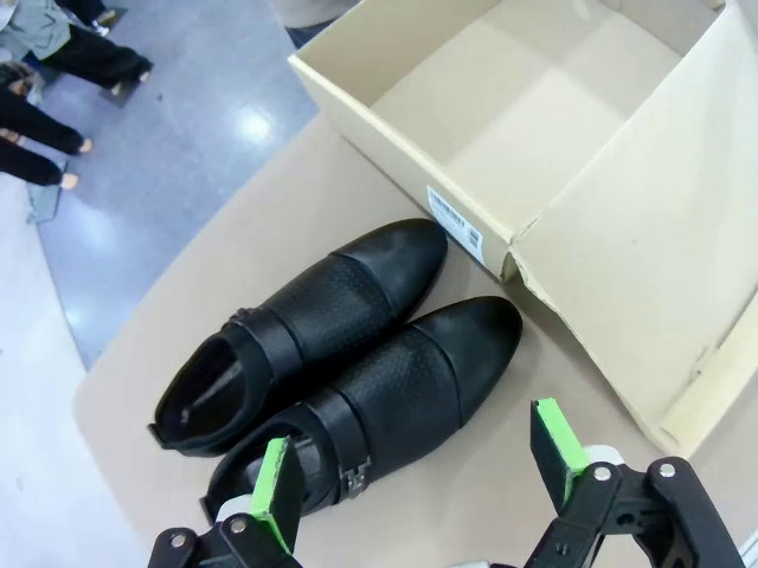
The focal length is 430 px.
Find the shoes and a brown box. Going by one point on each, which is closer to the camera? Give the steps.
Shoes: pixel (344, 343), depth ≈ 30.4 cm
Brown box: pixel (398, 149), depth ≈ 25.3 cm
Compare the depths: 25.3 < 30.4
Answer: brown box
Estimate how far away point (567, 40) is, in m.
0.348
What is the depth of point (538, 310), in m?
0.327
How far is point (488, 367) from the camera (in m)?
0.304
